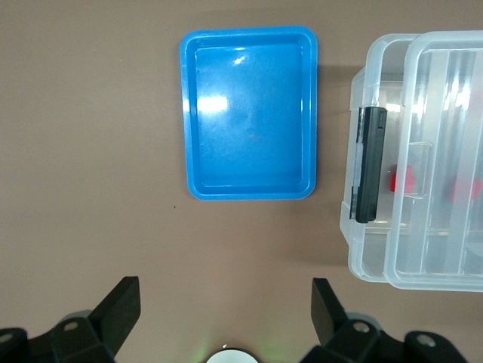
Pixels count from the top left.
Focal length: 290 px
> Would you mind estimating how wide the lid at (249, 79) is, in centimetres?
For the lid at (249, 79), the width is 26.2 cm.
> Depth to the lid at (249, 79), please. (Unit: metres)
The depth of the lid at (249, 79) is 0.591 m.
